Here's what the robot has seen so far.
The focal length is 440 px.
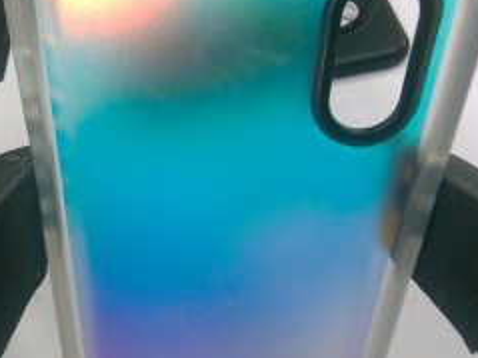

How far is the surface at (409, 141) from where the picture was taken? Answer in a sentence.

The distance between the lens and the surface at (409, 141) is 0.075 meters.

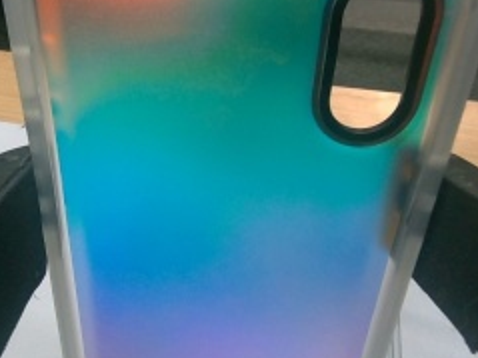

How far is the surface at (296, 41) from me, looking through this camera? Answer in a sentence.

From the lens, the surface at (296, 41) is about 0.073 meters away.

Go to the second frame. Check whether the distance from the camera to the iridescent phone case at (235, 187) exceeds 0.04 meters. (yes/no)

Yes.

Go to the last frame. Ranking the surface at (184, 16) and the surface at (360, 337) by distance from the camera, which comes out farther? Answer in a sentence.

Between the surface at (184, 16) and the surface at (360, 337), the greater distance from the camera belongs to the surface at (360, 337).

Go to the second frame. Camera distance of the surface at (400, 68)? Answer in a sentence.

The camera sees the surface at (400, 68) at a depth of 1.392 meters.

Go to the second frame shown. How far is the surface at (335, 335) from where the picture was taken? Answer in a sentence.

The z-distance from the camera to the surface at (335, 335) is 0.101 meters.

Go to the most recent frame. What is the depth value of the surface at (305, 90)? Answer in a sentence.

The camera sees the surface at (305, 90) at a depth of 0.076 meters.

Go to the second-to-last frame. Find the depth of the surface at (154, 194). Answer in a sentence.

The surface at (154, 194) appears at a camera distance of 0.079 meters.

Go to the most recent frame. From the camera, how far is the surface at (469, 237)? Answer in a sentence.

In camera coordinates, the surface at (469, 237) has a depth of 0.084 meters.

